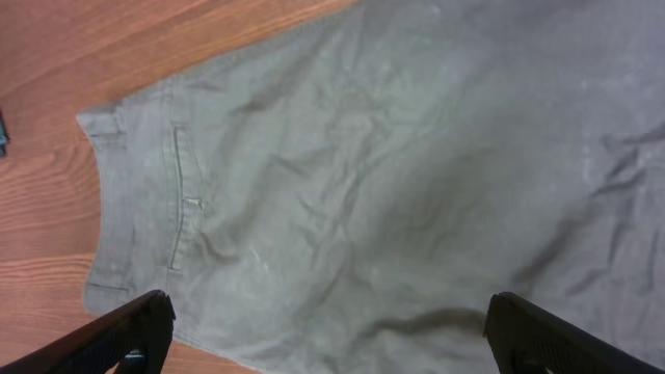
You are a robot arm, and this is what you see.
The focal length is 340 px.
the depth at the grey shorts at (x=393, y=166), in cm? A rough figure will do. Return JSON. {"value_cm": 25}
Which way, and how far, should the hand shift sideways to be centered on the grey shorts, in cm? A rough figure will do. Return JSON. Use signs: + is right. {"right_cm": 5}
